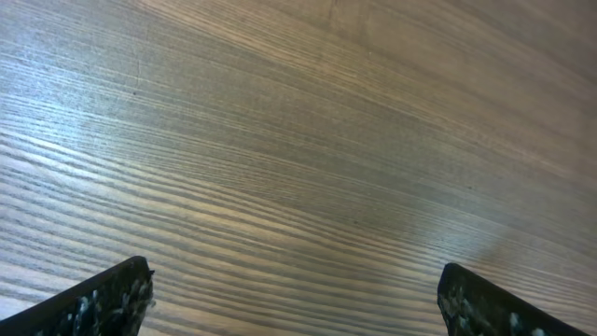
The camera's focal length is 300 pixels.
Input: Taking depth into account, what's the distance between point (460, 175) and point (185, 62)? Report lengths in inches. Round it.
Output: Somewhere around 11 inches.
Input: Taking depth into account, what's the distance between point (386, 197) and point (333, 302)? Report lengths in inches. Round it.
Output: Somewhere around 4 inches.
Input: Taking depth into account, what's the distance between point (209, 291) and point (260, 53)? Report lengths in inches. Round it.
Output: Somewhere around 8 inches.
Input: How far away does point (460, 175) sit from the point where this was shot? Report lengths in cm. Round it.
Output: 32 centimetres from the camera.
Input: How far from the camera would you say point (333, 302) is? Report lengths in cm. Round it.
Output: Maybe 25 centimetres.
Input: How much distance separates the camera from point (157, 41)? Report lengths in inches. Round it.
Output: I'd say 9 inches.
